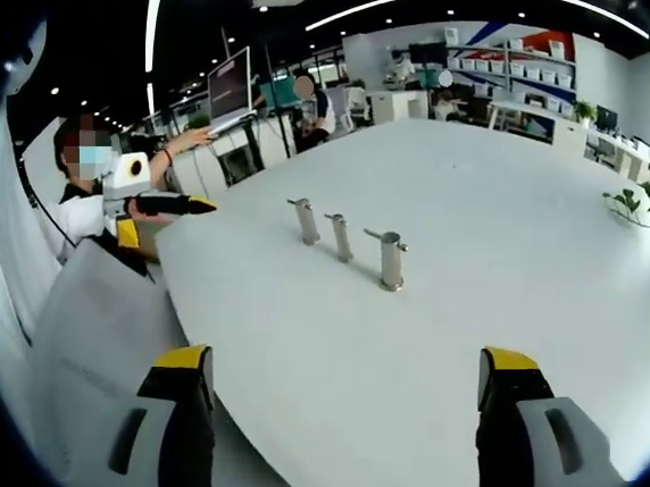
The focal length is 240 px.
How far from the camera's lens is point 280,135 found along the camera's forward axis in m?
2.014

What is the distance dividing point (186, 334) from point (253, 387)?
0.122 meters

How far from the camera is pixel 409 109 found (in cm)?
316.0

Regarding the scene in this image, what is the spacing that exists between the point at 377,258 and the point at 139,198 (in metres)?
0.359

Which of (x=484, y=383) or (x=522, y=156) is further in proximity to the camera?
(x=522, y=156)

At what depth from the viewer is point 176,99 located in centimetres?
352.3

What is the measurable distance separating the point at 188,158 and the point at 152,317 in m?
1.927

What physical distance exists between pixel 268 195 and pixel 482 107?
4.446 meters

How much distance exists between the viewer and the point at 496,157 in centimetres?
50.2

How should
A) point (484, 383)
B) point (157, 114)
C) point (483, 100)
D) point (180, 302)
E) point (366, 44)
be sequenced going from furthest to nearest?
point (366, 44)
point (157, 114)
point (483, 100)
point (180, 302)
point (484, 383)

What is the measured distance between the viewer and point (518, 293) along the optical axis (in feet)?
0.641

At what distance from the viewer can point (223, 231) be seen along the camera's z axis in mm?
432

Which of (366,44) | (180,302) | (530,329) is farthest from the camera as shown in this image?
(366,44)

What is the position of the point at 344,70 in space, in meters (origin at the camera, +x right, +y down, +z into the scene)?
(0.436, -4.176, 4.742)

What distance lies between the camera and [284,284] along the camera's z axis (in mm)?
286

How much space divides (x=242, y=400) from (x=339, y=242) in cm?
20.0

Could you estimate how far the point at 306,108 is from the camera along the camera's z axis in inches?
88.80

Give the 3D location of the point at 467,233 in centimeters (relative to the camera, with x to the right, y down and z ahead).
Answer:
(19.6, -1.4, 29.2)

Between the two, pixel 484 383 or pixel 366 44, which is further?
pixel 366 44

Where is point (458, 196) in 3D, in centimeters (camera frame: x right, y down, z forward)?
(23.2, -8.2, 37.0)

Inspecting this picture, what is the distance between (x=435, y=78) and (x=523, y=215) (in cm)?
396.9

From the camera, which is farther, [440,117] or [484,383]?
[440,117]

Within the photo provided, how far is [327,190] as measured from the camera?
0.480m
